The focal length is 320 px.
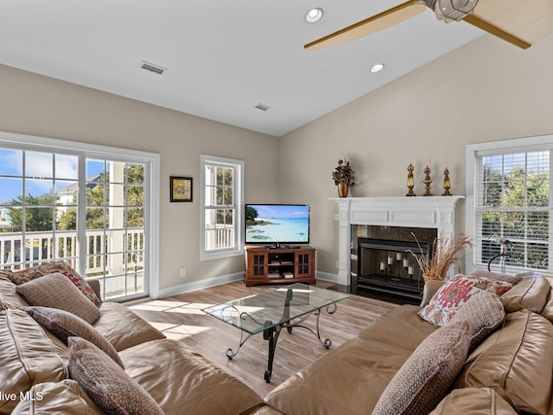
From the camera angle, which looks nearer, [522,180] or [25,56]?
[25,56]

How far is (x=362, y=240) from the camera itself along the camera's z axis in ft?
16.7

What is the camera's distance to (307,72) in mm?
4044

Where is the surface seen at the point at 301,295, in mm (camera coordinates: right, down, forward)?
(242, 857, 3143)

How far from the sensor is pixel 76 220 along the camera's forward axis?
3.69 meters

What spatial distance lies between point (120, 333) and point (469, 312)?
2096mm

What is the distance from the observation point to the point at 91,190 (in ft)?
12.6

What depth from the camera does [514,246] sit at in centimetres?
398

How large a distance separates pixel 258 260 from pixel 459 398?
432cm

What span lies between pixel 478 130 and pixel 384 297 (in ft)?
8.12

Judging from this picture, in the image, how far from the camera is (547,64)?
12.2ft

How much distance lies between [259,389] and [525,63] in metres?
4.47

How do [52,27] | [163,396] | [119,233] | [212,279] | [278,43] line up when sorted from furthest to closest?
[212,279]
[119,233]
[278,43]
[52,27]
[163,396]

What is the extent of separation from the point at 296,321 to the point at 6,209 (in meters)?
3.23

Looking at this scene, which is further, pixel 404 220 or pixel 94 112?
pixel 404 220

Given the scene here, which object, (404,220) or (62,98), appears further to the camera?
(404,220)

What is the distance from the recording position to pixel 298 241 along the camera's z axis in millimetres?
5454

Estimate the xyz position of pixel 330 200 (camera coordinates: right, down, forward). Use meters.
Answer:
(0.92, -0.11, 5.52)

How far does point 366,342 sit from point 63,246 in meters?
3.38

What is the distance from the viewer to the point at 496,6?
185cm

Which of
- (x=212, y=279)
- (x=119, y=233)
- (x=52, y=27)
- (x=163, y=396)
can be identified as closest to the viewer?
(x=163, y=396)

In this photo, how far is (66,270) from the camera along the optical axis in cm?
248

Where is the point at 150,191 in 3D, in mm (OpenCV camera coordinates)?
(-1701, -209, 4290)
